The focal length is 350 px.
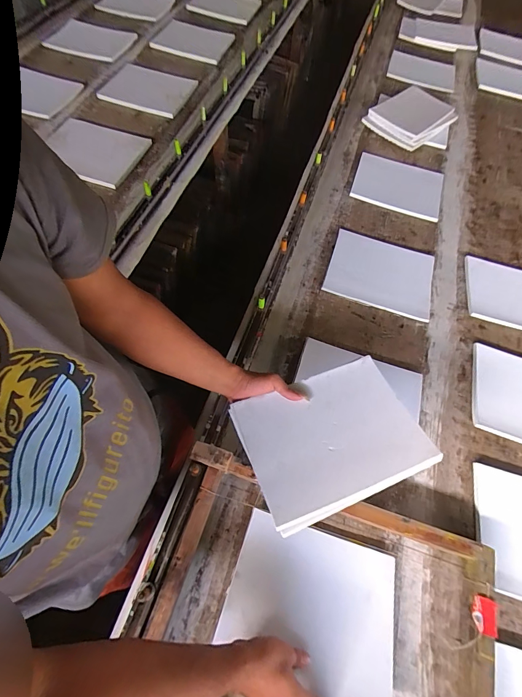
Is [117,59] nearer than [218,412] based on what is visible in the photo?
No

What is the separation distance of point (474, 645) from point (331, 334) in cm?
57.6

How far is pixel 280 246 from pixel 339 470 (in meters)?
0.548

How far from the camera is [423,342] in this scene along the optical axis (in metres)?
0.810

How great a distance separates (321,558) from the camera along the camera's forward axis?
1.967 ft

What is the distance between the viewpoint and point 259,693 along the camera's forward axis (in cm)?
45.2

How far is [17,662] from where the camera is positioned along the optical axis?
0.343m

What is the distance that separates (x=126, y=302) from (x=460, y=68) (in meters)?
1.650

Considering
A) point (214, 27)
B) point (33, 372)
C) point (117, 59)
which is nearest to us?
point (33, 372)

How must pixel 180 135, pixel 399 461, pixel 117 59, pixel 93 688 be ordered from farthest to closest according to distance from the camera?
pixel 117 59
pixel 180 135
pixel 399 461
pixel 93 688

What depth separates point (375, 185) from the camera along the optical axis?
0.996 m

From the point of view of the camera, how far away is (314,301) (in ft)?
2.764

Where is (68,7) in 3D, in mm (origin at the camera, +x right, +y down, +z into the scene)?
(-656, -1164, 1167)

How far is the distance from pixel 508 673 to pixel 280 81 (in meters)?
2.360

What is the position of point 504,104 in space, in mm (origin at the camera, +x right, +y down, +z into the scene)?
(898, -897, 1253)

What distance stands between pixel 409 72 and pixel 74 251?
62.16 inches

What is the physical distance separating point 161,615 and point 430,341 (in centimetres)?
74.6

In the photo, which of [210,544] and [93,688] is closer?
[93,688]

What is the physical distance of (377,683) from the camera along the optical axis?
51.2 centimetres

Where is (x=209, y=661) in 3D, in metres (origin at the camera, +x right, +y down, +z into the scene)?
(-0.062, 0.375, 0.422)

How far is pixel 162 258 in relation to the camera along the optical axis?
131.0 centimetres

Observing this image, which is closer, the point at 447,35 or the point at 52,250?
the point at 52,250

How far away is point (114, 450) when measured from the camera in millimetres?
407
